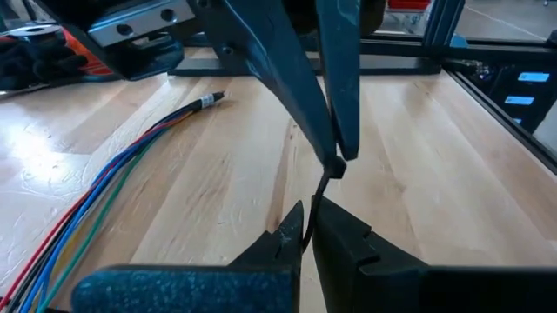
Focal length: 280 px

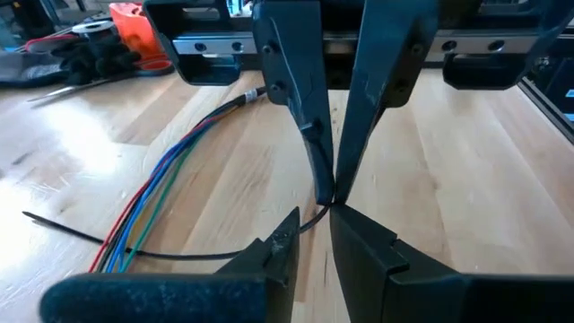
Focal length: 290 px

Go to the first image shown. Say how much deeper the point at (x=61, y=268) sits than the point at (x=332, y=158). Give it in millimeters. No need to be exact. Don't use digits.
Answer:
Eighty-one millimetres
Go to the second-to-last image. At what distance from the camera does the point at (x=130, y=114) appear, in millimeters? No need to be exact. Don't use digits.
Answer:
Three hundred eleven millimetres
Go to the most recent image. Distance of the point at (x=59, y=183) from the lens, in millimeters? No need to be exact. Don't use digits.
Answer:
Two hundred fifty-one millimetres
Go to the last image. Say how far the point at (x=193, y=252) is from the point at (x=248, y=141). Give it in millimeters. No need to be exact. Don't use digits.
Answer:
One hundred twenty-nine millimetres
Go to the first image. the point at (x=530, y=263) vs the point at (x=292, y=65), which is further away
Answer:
The point at (x=530, y=263)
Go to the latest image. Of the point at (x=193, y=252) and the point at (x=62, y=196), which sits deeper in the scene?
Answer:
The point at (x=62, y=196)
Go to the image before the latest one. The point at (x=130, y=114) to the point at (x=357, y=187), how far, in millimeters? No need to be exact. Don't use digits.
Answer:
Two hundred fifty-four millimetres
